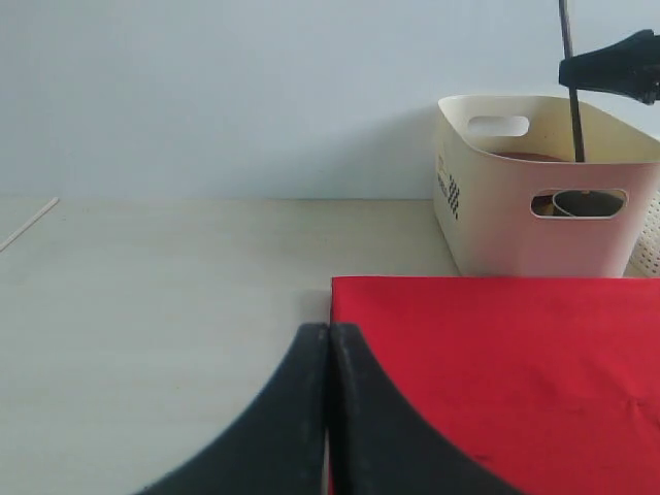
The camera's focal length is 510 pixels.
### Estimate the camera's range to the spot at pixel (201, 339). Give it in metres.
The spot at pixel (201, 339) sits about 0.426 metres away.

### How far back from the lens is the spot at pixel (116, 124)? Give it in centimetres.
The camera is 63.4 centimetres from the spot at pixel (116, 124).

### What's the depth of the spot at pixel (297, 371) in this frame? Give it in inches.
The depth is 3.6 inches.

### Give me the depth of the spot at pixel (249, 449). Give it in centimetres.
I'd estimate 6.8 centimetres.

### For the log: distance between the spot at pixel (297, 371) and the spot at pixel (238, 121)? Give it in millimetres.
It's about 570 millimetres.

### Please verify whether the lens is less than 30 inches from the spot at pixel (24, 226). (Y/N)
Y.

